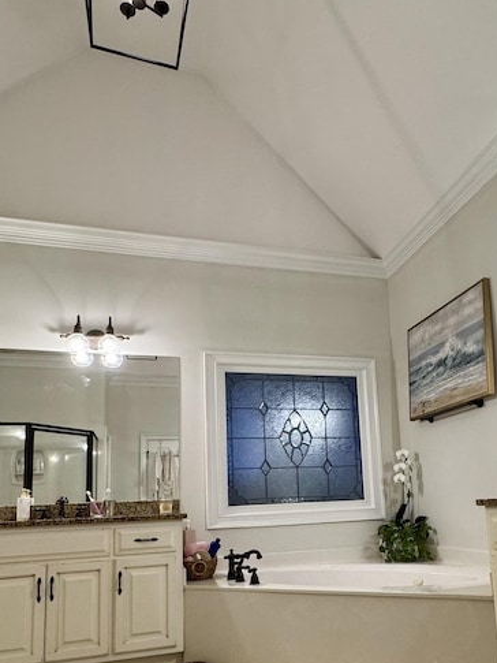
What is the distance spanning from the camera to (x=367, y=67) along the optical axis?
11.6 feet

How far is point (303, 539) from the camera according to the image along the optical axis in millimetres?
4055

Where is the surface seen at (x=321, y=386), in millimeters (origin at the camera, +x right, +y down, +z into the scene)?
(572, 427, 4453)

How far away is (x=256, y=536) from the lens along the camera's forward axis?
3990 millimetres

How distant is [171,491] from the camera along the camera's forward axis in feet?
12.9

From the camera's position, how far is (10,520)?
3656 mm

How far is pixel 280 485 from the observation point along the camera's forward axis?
4.20 metres

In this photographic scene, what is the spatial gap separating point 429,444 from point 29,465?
8.62 feet

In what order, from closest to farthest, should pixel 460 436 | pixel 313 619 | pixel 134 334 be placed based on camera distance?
pixel 313 619, pixel 460 436, pixel 134 334

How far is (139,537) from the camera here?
3351 mm

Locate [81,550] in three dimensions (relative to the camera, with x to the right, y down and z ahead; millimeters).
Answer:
(-905, 1206, 3264)

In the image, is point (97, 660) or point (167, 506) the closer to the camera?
point (97, 660)

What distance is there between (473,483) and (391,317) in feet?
5.29

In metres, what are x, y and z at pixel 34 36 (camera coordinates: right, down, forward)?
(-1.35, -1.88, 4.09)

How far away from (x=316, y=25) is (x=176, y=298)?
1982mm

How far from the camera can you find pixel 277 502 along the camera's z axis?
163 inches

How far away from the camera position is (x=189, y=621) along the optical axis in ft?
10.8

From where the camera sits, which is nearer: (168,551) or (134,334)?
(168,551)

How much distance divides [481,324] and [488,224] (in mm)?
592

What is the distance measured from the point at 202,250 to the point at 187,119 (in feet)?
3.43

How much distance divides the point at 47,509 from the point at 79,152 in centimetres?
249

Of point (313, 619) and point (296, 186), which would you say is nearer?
point (313, 619)

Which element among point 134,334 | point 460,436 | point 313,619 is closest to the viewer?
point 313,619
